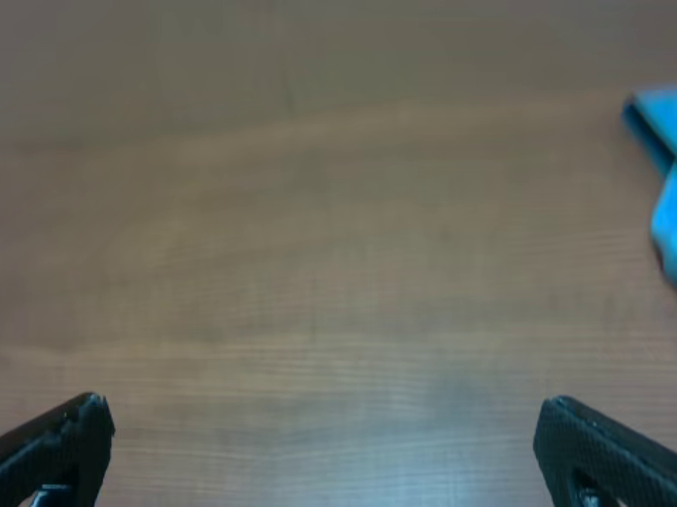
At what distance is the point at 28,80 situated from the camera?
24.12 inches

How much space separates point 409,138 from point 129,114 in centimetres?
40.2

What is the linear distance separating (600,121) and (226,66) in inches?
18.26

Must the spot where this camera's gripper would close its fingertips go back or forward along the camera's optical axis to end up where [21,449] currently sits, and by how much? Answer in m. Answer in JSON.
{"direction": "back", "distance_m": 0.028}

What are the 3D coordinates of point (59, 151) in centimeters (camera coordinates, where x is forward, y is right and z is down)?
(66.9, -42.0, -15.4)

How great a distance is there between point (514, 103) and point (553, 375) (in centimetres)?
39.4

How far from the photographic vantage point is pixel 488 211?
451 mm

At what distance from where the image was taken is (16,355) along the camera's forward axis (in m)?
0.395

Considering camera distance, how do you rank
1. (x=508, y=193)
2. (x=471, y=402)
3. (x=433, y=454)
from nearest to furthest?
(x=433, y=454)
(x=471, y=402)
(x=508, y=193)

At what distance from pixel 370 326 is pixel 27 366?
29.8 centimetres

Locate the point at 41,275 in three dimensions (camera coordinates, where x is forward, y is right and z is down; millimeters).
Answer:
(470, -314, 23)

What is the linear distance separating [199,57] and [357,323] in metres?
0.425

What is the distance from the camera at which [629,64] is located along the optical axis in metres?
0.579

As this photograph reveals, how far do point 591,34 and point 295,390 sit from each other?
21.35 inches

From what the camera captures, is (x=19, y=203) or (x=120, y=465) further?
(x=19, y=203)

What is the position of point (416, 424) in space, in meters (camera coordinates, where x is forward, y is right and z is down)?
(0.309, 0.052, 0.115)

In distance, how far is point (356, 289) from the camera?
40.1 cm

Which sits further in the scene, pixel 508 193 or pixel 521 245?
pixel 508 193

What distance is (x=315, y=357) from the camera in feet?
1.172

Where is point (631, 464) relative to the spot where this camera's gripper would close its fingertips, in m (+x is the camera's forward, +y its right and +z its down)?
(-0.026, 0.047, -0.003)

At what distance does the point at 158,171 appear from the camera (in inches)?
23.21

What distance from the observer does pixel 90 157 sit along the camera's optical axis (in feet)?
2.115

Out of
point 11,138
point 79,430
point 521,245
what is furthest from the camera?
point 11,138

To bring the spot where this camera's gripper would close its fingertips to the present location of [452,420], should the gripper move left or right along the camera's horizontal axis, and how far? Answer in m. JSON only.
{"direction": "right", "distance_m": 0.079}

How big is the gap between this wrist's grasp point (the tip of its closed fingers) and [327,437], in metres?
0.234

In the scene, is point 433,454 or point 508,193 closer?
point 433,454

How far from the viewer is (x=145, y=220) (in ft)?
1.692
